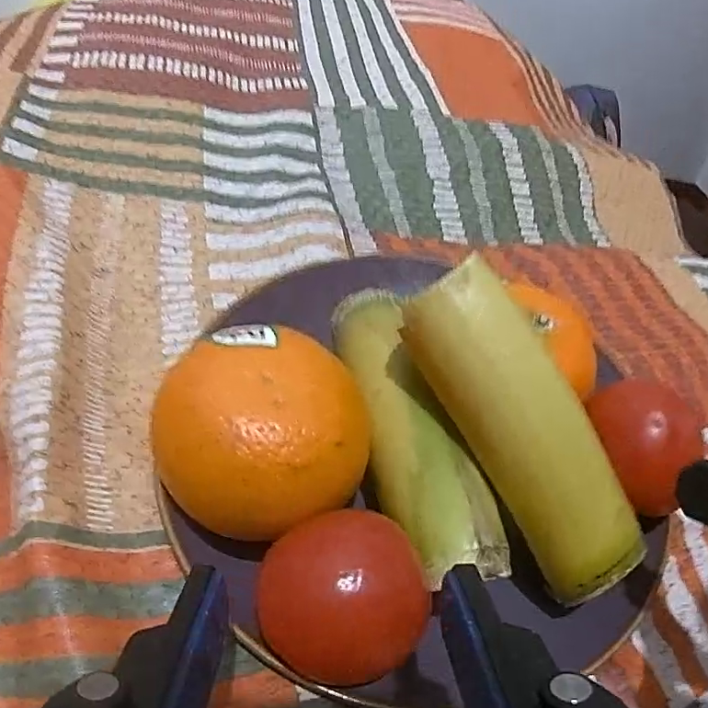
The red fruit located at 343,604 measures 4.3 centimetres across.
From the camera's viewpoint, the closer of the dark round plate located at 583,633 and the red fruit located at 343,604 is the red fruit.
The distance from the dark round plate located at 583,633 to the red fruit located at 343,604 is 8.9 centimetres.
